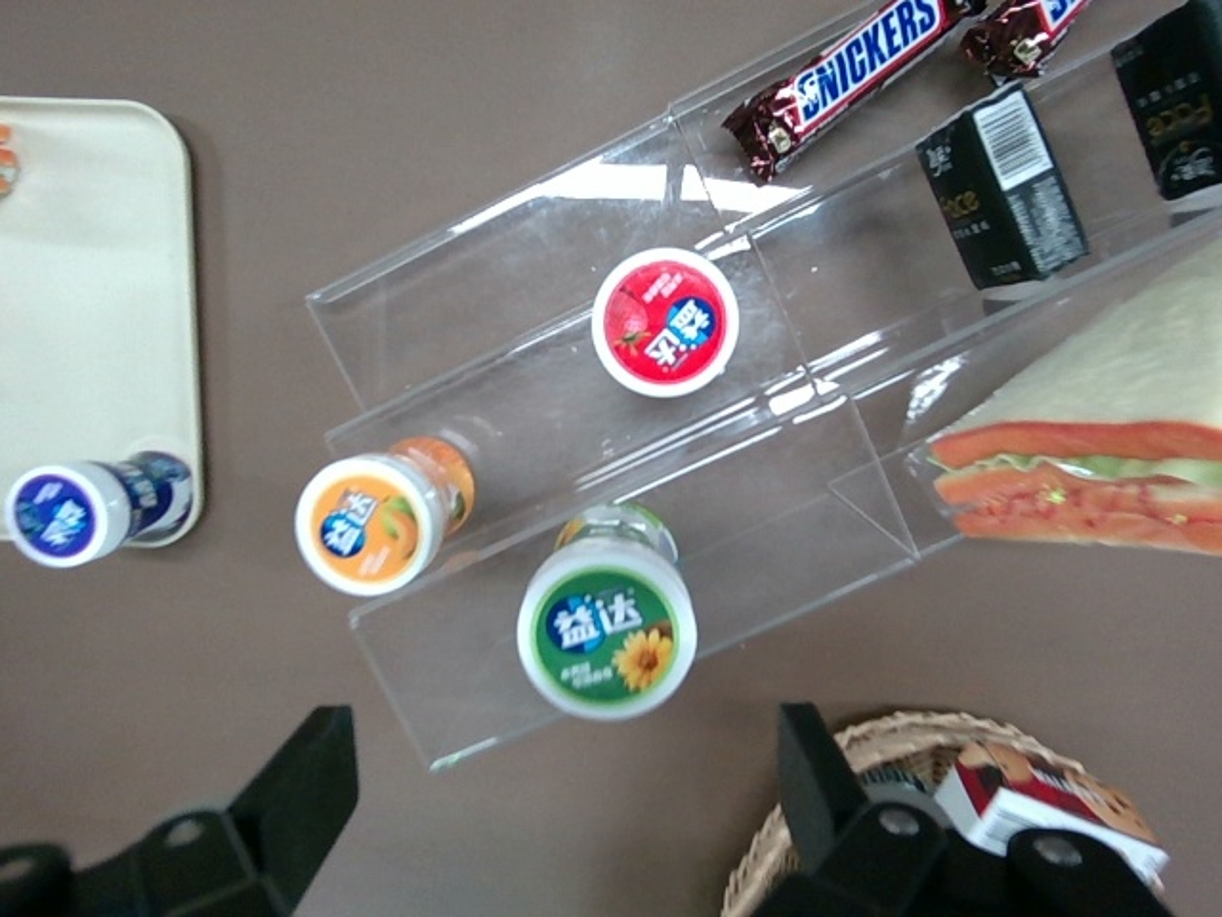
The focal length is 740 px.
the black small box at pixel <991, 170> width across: 0.049 m
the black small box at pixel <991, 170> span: 0.072 m
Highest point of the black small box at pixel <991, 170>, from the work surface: 0.141 m
